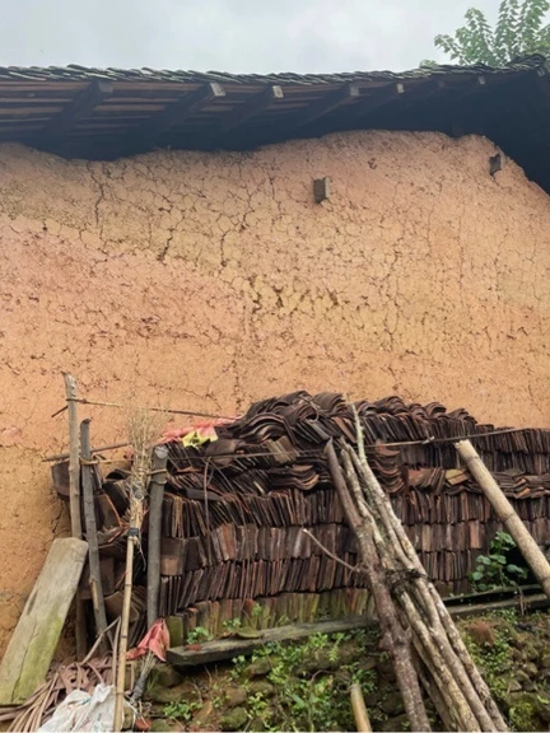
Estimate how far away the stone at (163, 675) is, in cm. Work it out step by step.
Endpoints: (149, 677), (182, 677)
Physical size: about 16.2 cm
Apparent size = 182 - 149 = 33 px
Focal length: about 800 px
Distance = focal length * physical size / apparent size = 800 * 16.2 / 33 = 392.7 cm
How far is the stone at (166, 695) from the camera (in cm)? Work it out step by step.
Endpoints: (145, 695), (192, 693)
Physical size: about 23.3 cm
Apparent size = sqrt((192 - 145)^2 + (695 - 693)^2) = 47 px
Distance = focal length * physical size / apparent size = 800 * 23.3 / 47 = 396.6 cm
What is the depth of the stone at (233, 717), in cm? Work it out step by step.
Endpoints: (220, 720), (248, 720)
Physical size: about 13.7 cm
Apparent size = 248 - 220 = 28 px
Distance = focal length * physical size / apparent size = 800 * 13.7 / 28 = 391.4 cm
